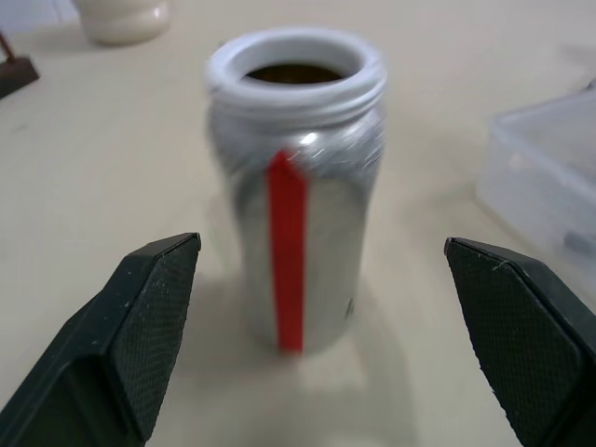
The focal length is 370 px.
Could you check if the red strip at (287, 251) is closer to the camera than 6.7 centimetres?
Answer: No
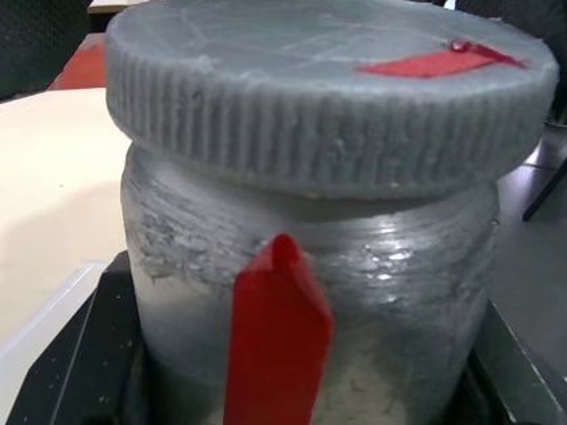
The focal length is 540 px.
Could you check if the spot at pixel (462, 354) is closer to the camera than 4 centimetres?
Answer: No
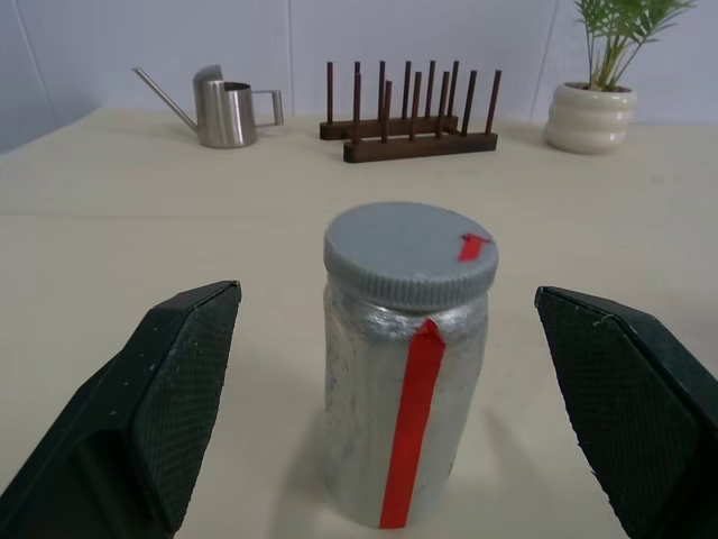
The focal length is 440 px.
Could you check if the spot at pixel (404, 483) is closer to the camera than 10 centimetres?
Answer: No
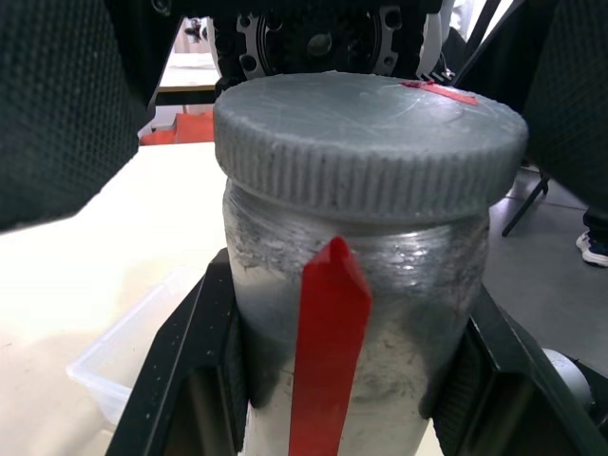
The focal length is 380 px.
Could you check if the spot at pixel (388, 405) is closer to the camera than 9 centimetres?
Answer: Yes
